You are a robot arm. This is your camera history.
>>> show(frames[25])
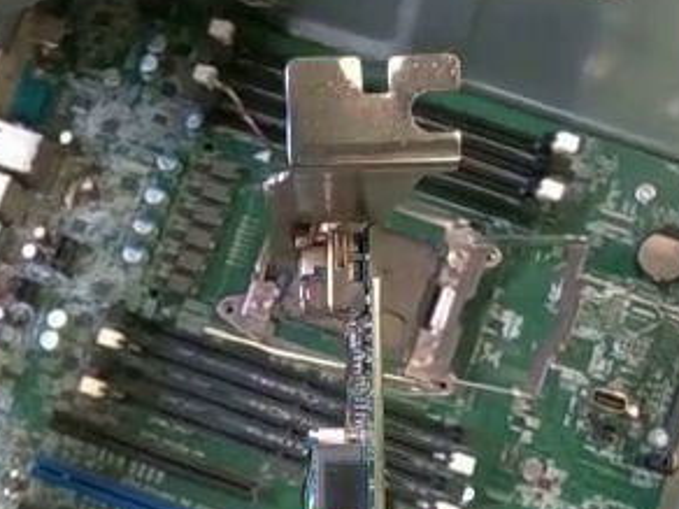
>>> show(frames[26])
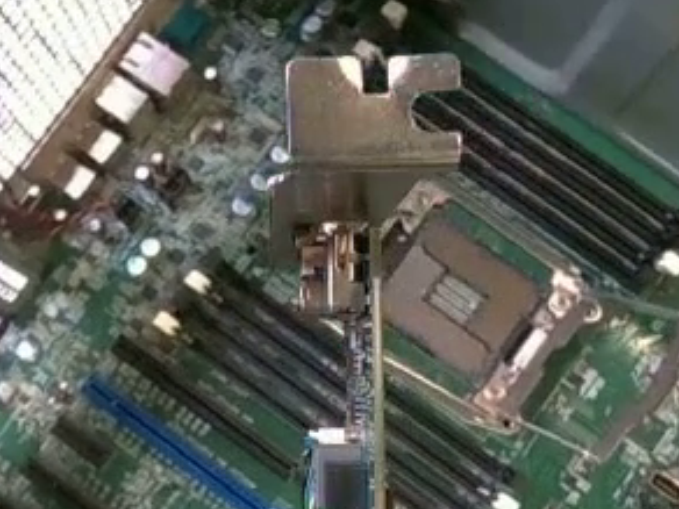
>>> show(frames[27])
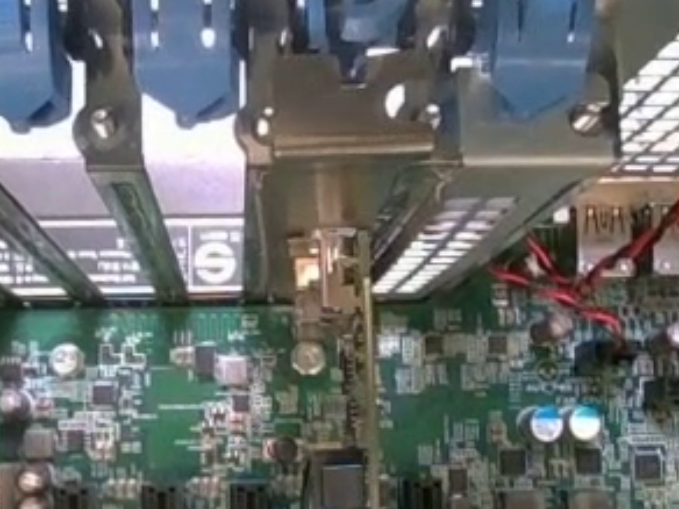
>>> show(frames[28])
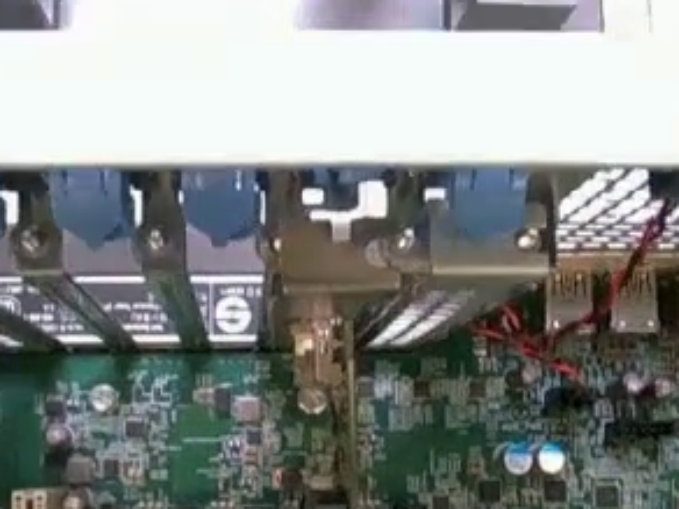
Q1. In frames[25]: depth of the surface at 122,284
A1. Its depth is about 380 mm.

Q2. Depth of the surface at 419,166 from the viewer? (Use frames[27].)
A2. Roughly 124 mm.

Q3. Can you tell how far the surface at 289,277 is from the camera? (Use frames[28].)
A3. Close to 152 mm.

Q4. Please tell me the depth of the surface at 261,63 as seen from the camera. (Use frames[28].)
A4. Somewhere near 113 mm.

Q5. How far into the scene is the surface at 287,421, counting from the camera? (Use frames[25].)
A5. Somewhere near 366 mm.

